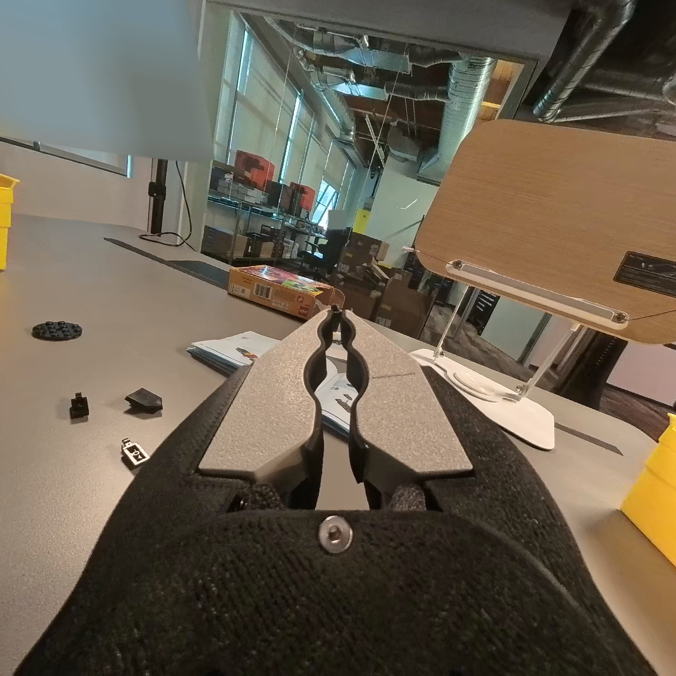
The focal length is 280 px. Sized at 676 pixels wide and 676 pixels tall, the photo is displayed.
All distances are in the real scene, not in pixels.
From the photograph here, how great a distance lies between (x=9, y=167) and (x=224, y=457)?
3311mm

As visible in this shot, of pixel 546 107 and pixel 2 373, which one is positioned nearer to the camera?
pixel 2 373

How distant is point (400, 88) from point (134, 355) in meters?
4.802

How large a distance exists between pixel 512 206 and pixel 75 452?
1.700ft

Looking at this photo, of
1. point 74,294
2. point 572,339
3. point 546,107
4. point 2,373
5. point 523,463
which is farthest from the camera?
point 572,339

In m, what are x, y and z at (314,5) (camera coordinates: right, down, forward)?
(-0.192, -2.725, 2.324)

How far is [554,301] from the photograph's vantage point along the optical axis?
1.163 ft

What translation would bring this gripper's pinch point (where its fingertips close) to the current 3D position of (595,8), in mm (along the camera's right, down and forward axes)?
(1630, -2071, 1639)

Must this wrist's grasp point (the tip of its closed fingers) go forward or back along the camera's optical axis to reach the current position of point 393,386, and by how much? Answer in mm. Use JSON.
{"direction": "back", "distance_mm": 66}

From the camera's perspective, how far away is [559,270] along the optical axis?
14.48 inches

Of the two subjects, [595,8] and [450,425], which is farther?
[595,8]

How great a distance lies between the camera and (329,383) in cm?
31.3

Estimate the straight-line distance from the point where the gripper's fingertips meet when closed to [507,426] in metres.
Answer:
0.318

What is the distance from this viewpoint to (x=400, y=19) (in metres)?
2.193

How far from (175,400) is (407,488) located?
0.719 ft

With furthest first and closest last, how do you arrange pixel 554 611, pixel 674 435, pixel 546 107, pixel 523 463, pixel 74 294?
1. pixel 546 107
2. pixel 74 294
3. pixel 674 435
4. pixel 523 463
5. pixel 554 611

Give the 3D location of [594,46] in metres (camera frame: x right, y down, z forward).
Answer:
(1.793, -2.042, 1.985)

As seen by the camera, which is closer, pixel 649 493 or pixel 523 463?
pixel 523 463

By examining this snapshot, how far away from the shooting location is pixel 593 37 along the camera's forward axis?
1934mm

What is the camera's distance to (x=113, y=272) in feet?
1.411

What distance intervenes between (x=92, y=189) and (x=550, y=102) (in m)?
4.167

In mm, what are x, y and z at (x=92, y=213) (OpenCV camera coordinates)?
(-2265, -1148, 2615)

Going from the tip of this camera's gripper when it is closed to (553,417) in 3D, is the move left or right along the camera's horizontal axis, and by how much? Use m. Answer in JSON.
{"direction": "right", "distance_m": 0.328}

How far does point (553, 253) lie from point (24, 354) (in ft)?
1.844

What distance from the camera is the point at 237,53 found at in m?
3.493

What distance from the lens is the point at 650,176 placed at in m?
0.344

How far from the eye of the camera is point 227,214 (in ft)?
13.434
